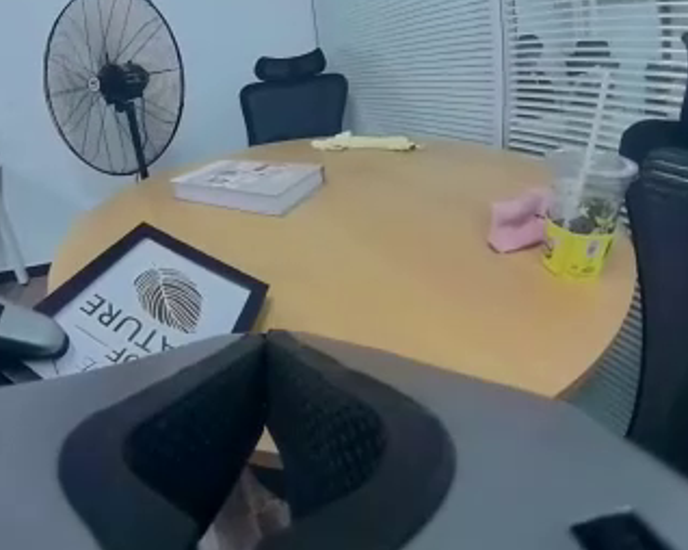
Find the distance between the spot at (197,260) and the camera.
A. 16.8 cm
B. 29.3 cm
B
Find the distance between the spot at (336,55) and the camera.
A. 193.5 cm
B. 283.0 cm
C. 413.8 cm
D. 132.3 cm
D
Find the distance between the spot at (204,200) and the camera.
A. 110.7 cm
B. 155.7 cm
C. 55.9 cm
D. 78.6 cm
C
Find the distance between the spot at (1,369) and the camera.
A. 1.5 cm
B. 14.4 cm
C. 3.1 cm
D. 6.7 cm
B
